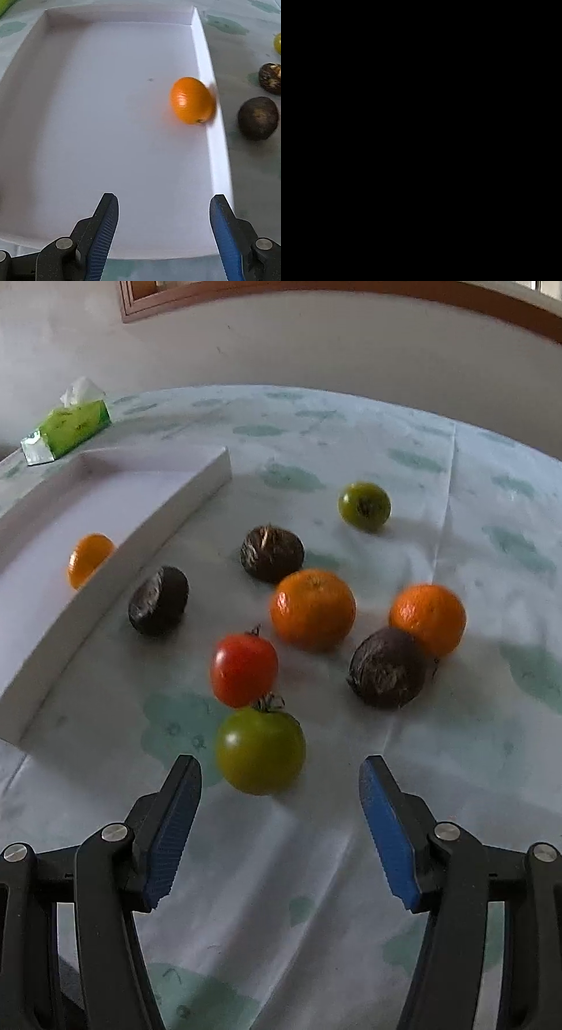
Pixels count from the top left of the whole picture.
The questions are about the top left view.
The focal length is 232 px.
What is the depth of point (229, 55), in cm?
26.6
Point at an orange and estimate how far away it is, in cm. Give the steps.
Location: (192, 99)
Edges: (177, 80), (205, 121)
Span in the image = √((205 − 177)² + (121 − 80)²) = 50 px
True span ≈ 4.2 cm
Distance from the camera = focal length × true span / span in the image = 232 × 4.2 / 50 = 19.5 cm
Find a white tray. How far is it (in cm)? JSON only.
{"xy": [218, 147], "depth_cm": 17.7}
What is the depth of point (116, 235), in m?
0.156
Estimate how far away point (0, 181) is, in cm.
16.6
